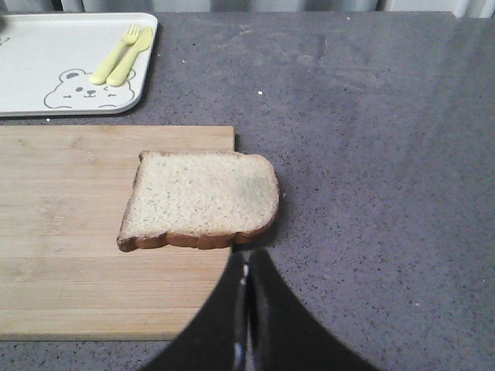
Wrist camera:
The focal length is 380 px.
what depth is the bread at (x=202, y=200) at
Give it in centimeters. Approximately 35 centimeters.
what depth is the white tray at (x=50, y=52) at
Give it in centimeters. Approximately 58 centimeters.
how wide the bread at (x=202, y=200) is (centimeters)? Approximately 14 centimeters.
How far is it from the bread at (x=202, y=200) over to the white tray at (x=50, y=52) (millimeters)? Approximately 401 millimeters.
